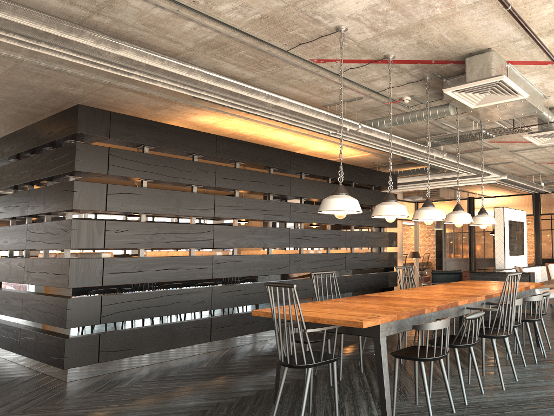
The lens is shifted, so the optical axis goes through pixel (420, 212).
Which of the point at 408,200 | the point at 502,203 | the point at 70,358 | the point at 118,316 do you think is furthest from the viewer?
the point at 408,200

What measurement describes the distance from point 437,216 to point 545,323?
12.8 feet

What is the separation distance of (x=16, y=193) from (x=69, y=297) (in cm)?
192

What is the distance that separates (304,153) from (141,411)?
5.72 m

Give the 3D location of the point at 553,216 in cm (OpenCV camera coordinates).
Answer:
(385, 11, 1292)

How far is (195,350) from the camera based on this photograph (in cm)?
547

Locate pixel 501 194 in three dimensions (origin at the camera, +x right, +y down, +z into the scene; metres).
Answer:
(2.80, -0.63, 15.49)

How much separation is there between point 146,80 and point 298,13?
59.2 inches

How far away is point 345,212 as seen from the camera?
360 centimetres

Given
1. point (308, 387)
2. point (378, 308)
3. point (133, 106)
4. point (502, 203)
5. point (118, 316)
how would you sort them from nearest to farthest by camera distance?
point (308, 387)
point (378, 308)
point (118, 316)
point (133, 106)
point (502, 203)

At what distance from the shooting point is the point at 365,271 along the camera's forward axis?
26.9ft

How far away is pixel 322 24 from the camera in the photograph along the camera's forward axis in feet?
12.1

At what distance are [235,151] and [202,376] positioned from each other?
2875mm

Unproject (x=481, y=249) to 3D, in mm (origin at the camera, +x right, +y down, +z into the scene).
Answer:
(1931, 1155, 14103)

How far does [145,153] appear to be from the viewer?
5.16 meters

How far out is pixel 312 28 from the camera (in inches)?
148

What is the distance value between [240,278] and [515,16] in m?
4.84

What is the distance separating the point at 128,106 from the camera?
575cm

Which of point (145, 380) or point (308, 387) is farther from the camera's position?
point (145, 380)

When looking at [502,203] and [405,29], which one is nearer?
[405,29]

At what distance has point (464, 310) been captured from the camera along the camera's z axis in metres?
4.21

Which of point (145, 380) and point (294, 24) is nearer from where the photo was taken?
point (294, 24)

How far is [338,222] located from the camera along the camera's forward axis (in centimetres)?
759
